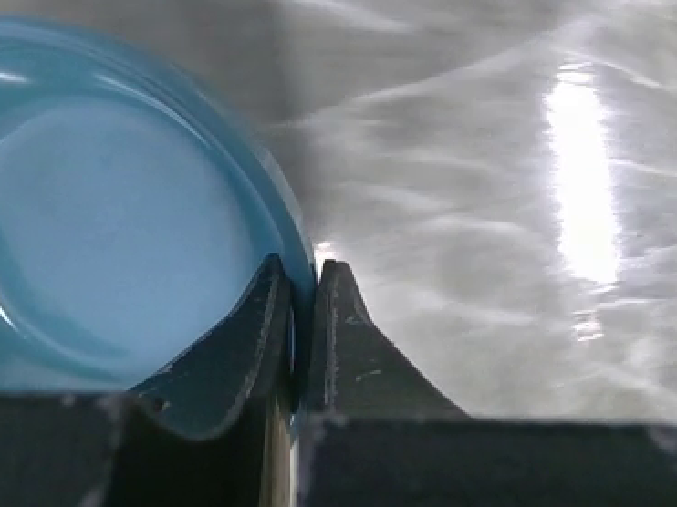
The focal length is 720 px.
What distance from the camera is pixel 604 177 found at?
20.9cm

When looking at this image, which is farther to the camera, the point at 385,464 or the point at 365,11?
the point at 365,11

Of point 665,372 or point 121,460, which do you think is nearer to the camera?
point 121,460

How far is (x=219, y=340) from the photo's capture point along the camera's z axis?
0.10 m

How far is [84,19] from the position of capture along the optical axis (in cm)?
20.4

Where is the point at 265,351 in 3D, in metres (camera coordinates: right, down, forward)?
(-0.010, 0.013, 0.095)

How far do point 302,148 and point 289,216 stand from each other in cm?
7.7

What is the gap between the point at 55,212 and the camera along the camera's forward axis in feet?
0.55

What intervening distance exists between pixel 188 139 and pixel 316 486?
0.13m

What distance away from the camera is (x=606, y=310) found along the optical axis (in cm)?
22.3

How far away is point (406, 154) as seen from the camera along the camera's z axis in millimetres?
211

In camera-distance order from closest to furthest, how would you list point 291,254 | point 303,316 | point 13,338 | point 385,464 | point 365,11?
1. point 385,464
2. point 303,316
3. point 291,254
4. point 13,338
5. point 365,11

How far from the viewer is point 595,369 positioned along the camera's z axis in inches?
9.03

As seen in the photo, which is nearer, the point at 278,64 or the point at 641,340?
the point at 278,64

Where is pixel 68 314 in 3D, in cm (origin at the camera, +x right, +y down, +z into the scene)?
(-6.6, 1.5, 17.6)

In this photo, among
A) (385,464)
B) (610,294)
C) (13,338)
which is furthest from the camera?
(610,294)

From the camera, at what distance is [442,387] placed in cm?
23.5

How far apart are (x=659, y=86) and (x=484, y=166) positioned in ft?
0.18

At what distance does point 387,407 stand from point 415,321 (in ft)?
0.50

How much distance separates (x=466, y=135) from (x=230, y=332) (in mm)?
127

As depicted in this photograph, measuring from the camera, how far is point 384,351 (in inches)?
3.79

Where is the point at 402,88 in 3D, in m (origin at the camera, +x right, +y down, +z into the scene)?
(0.019, -0.048, 0.204)

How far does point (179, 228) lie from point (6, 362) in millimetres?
57
